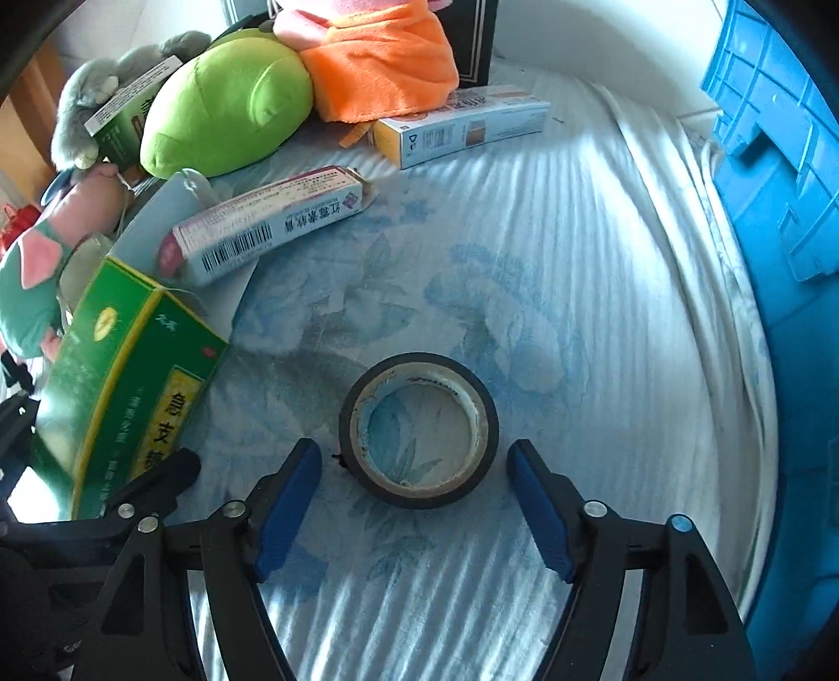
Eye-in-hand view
Along the viewing direction, how far away is the black tape roll?
(1) 19 cm (2) 13 cm (3) 28 cm
2

What gripper opening do I need for the black tape roll?
(1) 60 cm (2) 13 cm (3) 6 cm (4) 28 cm
3

